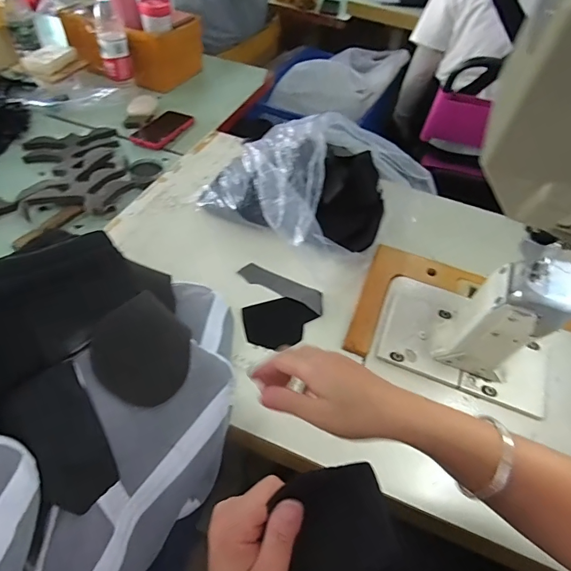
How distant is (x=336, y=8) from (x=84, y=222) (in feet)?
5.257

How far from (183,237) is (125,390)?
11.73 inches

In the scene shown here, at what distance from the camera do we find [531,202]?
0.898 ft

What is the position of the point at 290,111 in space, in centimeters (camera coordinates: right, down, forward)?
(1.6, -60.6, 142.1)

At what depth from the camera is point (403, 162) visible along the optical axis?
64.5cm

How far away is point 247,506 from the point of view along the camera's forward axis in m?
0.280

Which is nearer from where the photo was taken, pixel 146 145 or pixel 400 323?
pixel 400 323

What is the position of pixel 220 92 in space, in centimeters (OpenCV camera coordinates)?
(-18.4, -54.8, 116.0)

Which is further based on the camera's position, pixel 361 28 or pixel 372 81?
pixel 361 28

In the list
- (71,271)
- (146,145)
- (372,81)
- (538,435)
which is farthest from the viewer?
(372,81)

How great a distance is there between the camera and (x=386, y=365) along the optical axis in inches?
19.94

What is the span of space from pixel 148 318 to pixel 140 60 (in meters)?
0.873

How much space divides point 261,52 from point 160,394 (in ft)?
4.984

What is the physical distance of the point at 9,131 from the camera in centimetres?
86.7

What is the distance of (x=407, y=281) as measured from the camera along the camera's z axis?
1.890ft

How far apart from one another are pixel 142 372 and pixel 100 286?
9.7 centimetres

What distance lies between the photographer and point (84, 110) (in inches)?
37.27

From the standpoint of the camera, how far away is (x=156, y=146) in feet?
2.853

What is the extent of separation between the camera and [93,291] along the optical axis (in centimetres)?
40.7

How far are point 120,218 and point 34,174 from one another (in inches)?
11.03

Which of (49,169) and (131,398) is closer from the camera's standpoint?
(131,398)

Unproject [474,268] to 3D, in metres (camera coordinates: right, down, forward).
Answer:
(0.294, -0.026, 0.636)

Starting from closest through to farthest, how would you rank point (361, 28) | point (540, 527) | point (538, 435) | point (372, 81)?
point (540, 527), point (538, 435), point (372, 81), point (361, 28)
